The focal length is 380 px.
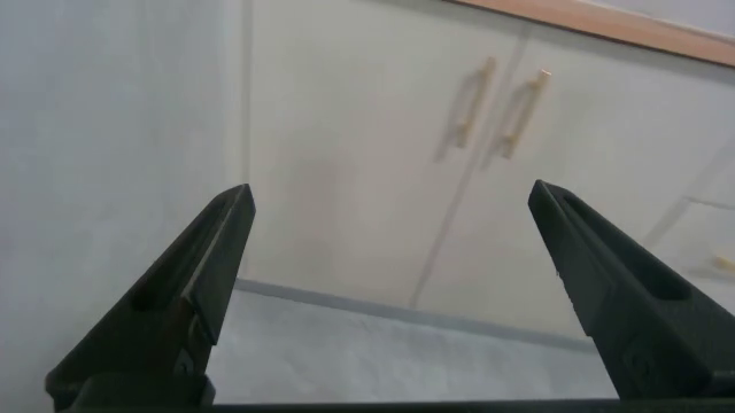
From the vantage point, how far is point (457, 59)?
55.4 centimetres

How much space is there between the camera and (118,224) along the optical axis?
0.39m

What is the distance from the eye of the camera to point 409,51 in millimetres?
552

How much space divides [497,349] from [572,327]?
0.19 m

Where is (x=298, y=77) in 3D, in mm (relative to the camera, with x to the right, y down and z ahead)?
(-101, -215, 587)

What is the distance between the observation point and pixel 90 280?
357 millimetres

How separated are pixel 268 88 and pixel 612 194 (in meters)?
0.65

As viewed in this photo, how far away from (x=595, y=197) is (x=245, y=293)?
822 millimetres

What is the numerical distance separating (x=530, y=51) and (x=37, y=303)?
0.64 m

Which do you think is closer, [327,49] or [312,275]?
[327,49]

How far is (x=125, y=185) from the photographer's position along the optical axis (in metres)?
0.39

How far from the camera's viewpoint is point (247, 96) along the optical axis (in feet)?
2.00

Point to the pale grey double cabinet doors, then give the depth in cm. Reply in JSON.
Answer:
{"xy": [379, 149], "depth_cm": 65.2}

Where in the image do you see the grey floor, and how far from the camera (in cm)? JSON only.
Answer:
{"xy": [379, 351], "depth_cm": 91.9}

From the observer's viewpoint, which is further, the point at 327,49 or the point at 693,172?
the point at 693,172

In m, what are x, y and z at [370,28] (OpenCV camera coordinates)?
(0.012, -0.269, 0.537)

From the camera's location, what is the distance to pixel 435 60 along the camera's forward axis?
1.828 feet

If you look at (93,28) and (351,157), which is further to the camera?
(351,157)

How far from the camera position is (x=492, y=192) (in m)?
0.69
